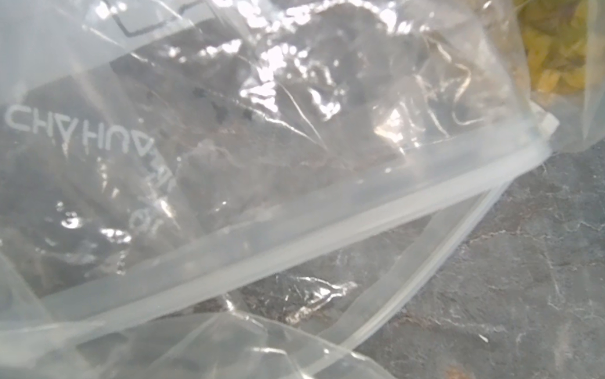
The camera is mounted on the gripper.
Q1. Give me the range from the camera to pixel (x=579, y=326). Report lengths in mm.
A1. 220 mm.

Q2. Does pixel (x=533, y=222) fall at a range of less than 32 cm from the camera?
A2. Yep.

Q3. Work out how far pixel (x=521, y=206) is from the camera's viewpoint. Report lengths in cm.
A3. 22.3 cm.

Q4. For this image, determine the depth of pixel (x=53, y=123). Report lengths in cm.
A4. 11.2 cm.

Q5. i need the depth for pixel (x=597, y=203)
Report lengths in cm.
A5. 25.7 cm.

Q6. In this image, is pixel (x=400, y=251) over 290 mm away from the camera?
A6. Nope.

